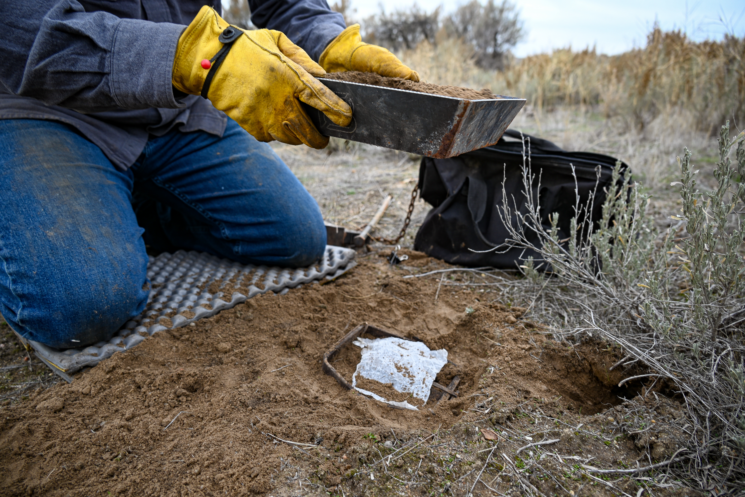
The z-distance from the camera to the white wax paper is 63.7 cm.
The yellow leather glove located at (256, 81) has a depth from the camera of 59.4 cm.
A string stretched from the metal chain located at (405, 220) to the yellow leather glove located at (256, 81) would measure 47.7 cm.
